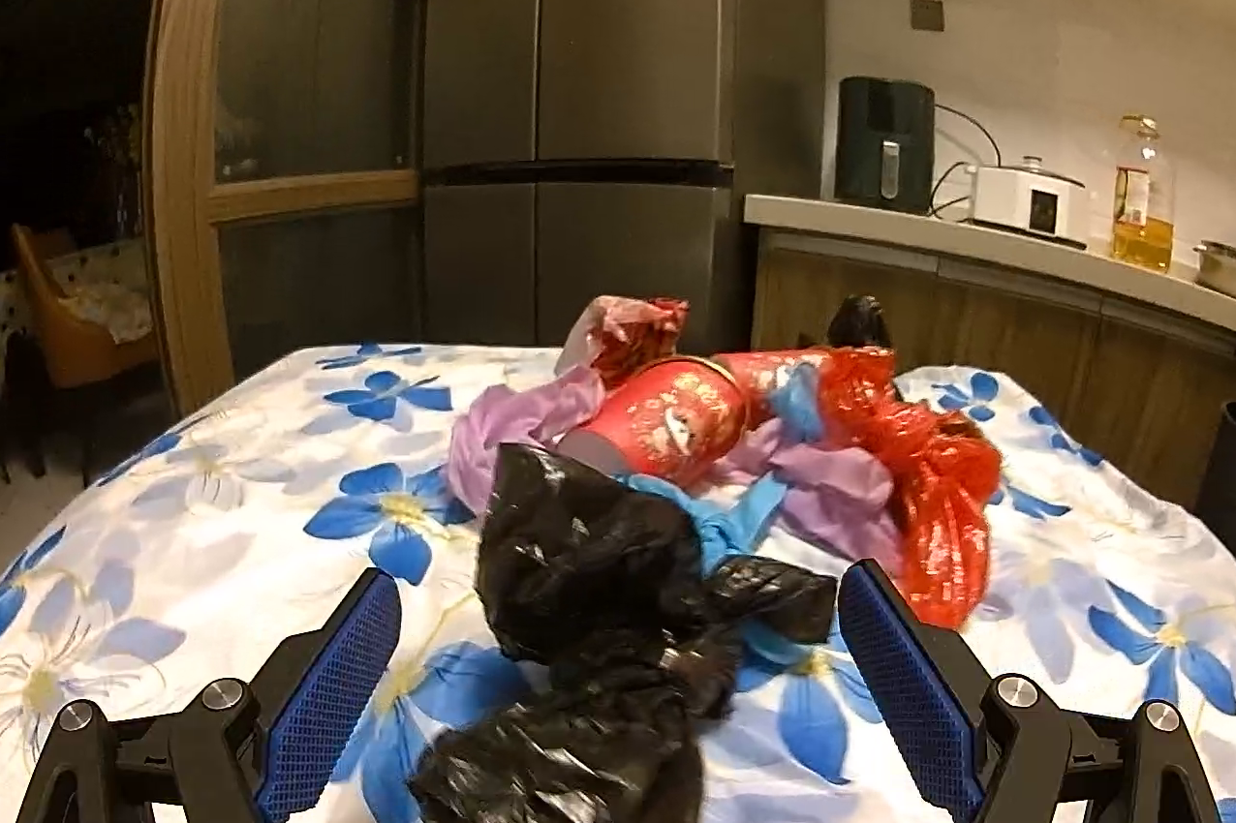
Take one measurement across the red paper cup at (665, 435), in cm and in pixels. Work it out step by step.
True size ≈ 5.8 cm
Edges: (621, 385), (700, 475)
Size in the image = √((700 - 621)² + (475 - 385)²) = 120 px
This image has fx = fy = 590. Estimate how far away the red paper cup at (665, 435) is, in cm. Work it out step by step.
Distance from the camera = focal length · true size / size in the image = 590 · 5.8 / 120 = 28.5 cm
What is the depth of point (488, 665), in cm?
17.4
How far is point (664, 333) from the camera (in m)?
0.361
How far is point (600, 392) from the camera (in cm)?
27.1
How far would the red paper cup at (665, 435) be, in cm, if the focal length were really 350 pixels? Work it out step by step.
Distance from the camera = focal length · true size / size in the image = 350 · 5.8 / 120 = 16.9 cm
